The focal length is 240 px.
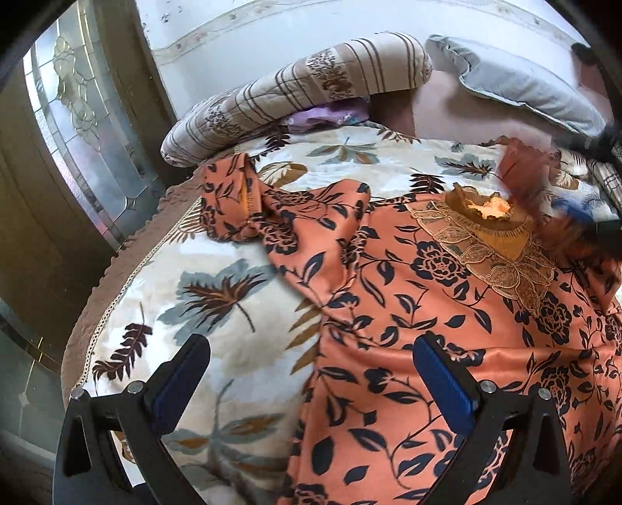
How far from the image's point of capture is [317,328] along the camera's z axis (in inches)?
8.97

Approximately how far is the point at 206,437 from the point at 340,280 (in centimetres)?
20.5

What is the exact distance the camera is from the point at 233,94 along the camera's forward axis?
0.44 m

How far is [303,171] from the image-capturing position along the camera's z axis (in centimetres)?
44.1

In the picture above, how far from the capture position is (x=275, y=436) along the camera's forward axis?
16.0 centimetres

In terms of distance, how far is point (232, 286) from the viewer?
279mm

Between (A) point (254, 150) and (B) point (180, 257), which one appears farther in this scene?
(A) point (254, 150)

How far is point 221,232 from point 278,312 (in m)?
0.16

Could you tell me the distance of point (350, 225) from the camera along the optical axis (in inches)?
9.97

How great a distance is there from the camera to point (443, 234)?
0.28 meters

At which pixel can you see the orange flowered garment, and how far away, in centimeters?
(428,311), 21.3 centimeters

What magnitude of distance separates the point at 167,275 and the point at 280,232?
0.660 feet

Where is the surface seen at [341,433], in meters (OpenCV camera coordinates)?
(0.024, 0.128, 0.151)

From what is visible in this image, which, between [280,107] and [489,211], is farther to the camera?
[280,107]

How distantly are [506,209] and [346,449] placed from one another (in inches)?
15.55

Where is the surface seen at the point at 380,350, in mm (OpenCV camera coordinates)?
(57, 68, 181)

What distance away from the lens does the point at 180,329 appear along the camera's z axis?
0.25 m

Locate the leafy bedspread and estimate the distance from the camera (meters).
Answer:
(194, 291), 0.286 meters

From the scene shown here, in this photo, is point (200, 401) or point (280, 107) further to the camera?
point (280, 107)
